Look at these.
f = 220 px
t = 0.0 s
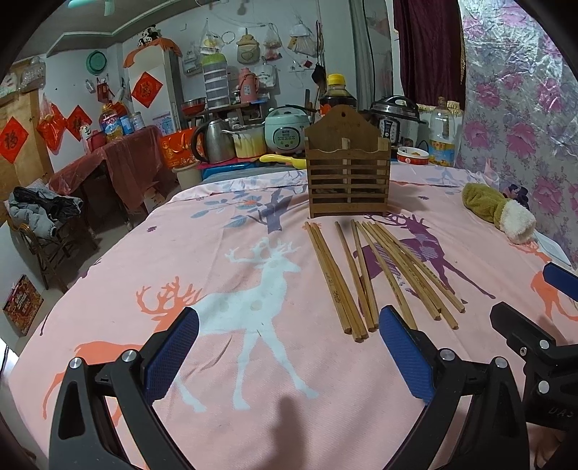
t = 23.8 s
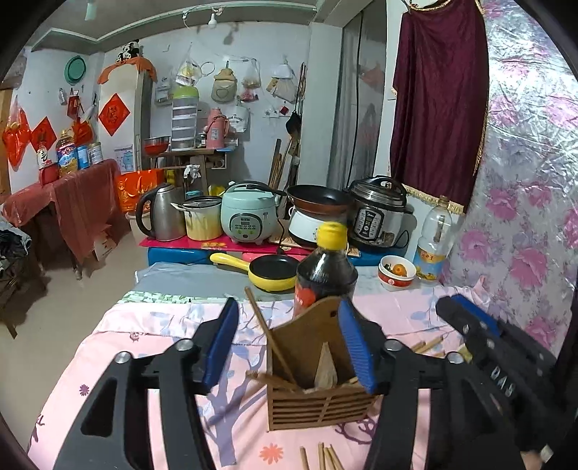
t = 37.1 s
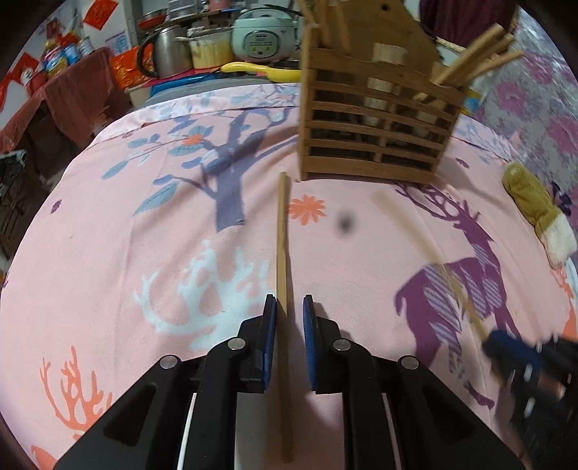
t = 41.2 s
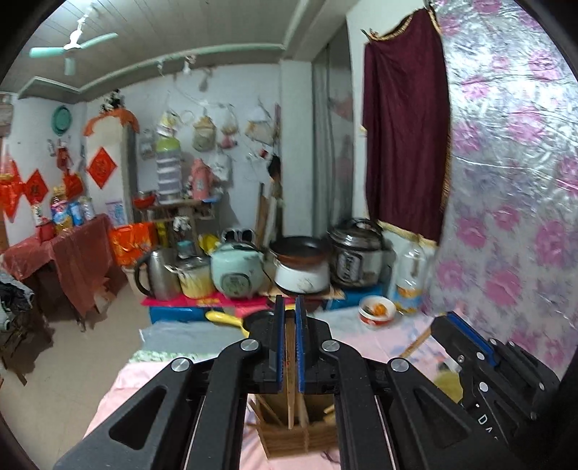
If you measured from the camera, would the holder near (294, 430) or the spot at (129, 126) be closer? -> the holder near (294, 430)
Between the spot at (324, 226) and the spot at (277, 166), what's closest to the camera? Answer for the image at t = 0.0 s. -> the spot at (324, 226)
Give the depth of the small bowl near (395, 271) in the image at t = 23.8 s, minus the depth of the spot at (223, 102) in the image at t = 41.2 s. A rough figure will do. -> -124cm
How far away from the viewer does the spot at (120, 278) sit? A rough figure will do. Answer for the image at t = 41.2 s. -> approximately 169cm
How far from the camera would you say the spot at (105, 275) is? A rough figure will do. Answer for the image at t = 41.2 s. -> approximately 145cm
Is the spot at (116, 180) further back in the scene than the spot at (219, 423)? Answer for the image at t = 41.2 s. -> yes
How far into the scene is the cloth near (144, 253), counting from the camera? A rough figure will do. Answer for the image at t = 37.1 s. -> approximately 14cm
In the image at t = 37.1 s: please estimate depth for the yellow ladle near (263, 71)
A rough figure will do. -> approximately 43cm
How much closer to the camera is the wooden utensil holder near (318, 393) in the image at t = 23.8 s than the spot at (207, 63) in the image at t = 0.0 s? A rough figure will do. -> 125cm
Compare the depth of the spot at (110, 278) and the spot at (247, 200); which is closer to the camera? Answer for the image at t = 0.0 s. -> the spot at (110, 278)
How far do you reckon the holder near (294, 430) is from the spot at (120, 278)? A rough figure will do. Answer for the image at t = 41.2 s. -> approximately 221cm
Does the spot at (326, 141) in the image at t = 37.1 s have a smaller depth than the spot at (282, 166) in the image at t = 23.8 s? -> yes
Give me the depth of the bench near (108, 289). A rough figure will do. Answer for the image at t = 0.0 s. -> approximately 24cm
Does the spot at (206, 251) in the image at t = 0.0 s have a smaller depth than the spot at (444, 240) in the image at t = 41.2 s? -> yes
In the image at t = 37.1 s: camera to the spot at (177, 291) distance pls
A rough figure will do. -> approximately 13cm
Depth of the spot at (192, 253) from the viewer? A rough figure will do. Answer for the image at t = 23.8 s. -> approximately 76cm
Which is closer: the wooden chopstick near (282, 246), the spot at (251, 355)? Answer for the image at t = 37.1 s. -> the spot at (251, 355)
